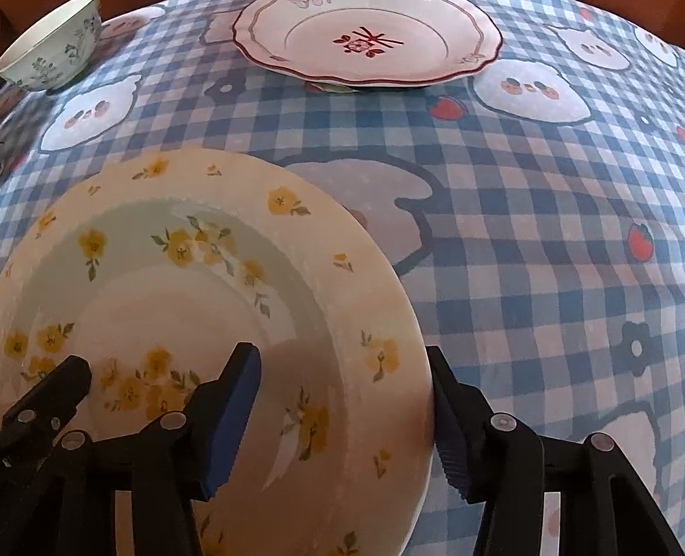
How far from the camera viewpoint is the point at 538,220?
156 millimetres

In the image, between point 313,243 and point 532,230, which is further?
point 532,230

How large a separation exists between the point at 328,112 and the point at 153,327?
0.15m

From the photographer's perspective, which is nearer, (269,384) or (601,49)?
(269,384)

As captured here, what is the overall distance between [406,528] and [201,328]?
0.343 ft

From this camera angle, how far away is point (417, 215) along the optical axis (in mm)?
158

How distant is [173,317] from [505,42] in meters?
0.31

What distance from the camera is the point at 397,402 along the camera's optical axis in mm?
95

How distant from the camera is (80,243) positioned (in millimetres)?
125

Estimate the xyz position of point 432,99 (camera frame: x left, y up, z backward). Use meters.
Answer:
(-0.055, 0.108, -0.190)

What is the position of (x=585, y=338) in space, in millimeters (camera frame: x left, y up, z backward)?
(-111, -29, -133)

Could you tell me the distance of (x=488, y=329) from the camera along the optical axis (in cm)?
13.7

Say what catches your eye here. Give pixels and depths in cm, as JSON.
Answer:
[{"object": "pink-rimmed plate", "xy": [369, 32], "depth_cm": 21.2}]

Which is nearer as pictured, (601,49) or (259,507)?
(259,507)

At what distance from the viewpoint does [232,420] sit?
0.09 m

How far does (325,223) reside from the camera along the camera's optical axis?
118 millimetres

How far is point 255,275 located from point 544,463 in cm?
11.0

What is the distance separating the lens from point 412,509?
8.2cm
